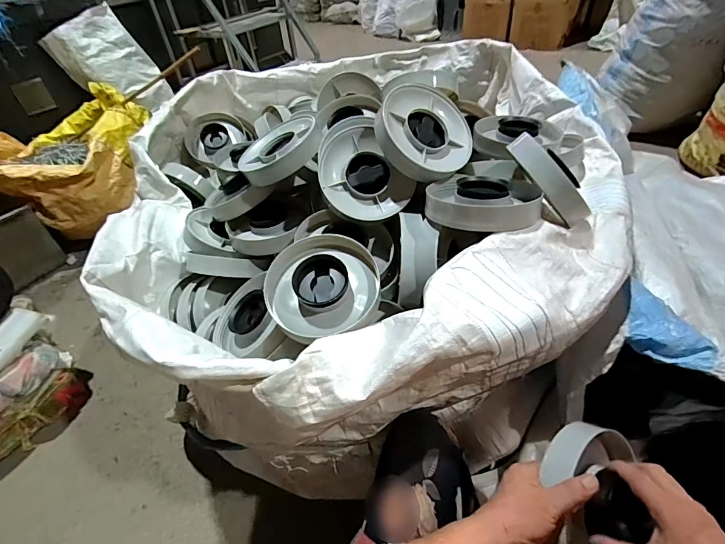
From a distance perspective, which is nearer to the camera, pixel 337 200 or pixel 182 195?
pixel 337 200

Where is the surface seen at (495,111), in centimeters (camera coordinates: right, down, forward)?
(42.6, -51.2, 122.9)

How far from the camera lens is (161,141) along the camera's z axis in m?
0.969

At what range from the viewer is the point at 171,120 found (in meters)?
0.988

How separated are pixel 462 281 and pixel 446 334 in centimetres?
7.6

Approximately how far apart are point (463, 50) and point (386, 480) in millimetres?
1258

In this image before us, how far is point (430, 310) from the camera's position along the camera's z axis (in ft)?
1.409

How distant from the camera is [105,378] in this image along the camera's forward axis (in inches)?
45.63

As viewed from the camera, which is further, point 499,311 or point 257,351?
point 257,351

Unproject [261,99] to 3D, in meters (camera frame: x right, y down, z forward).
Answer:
(-0.330, -0.568, 1.264)

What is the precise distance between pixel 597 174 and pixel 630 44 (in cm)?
188.2

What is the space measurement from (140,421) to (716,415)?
127.1cm

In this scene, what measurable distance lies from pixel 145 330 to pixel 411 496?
38.7 centimetres

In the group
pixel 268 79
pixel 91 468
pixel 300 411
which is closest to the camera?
pixel 300 411

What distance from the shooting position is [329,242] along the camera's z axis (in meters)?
0.557

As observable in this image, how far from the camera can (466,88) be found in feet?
4.209

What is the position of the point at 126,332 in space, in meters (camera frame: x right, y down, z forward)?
(-0.300, 0.078, 0.490)

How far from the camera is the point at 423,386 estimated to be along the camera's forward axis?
486mm

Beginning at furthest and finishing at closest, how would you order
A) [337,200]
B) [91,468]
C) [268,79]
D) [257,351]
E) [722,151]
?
[722,151], [268,79], [91,468], [337,200], [257,351]

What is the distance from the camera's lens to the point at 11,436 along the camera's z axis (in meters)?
0.987

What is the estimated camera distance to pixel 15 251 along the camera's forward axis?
153.9 cm

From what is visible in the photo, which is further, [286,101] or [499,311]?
[286,101]

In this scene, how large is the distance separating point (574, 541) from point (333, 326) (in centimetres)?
37.6
